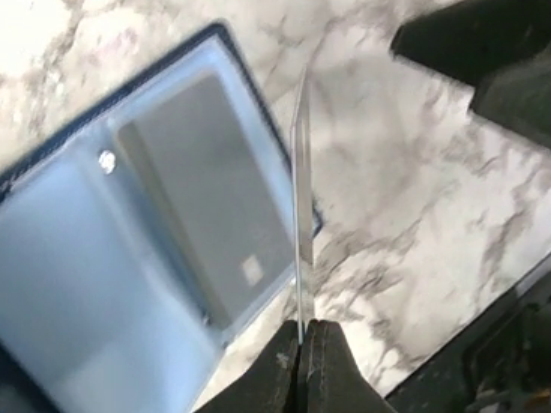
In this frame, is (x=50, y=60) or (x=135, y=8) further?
(x=135, y=8)

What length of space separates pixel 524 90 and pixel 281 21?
0.148m

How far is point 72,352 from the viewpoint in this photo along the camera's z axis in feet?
0.671

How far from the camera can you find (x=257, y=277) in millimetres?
267

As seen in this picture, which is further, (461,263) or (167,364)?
(461,263)

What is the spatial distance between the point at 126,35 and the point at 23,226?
0.083 meters

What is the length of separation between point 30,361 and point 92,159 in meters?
0.065

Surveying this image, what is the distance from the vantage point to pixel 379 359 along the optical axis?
0.343m

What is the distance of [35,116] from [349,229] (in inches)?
6.60

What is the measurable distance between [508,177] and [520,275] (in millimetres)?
78

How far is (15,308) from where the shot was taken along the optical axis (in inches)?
7.63

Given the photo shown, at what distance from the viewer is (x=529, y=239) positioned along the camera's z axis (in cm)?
51.4

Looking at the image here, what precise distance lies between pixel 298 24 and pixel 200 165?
10.5cm

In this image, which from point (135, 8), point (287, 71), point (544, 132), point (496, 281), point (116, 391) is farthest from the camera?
point (496, 281)

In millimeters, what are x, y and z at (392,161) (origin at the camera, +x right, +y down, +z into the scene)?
(67, -25, 368)

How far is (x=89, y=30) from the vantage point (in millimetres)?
232

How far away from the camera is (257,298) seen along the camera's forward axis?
0.266 meters

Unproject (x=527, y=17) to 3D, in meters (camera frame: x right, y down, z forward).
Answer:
(0.102, -0.076, 0.259)

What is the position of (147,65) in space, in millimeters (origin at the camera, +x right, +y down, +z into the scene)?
(-46, -51, 248)

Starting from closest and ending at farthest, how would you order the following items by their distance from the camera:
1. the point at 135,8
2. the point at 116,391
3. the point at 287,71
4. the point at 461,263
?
the point at 116,391 → the point at 135,8 → the point at 287,71 → the point at 461,263

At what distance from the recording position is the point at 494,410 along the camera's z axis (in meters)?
0.425

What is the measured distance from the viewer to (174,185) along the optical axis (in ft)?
0.781
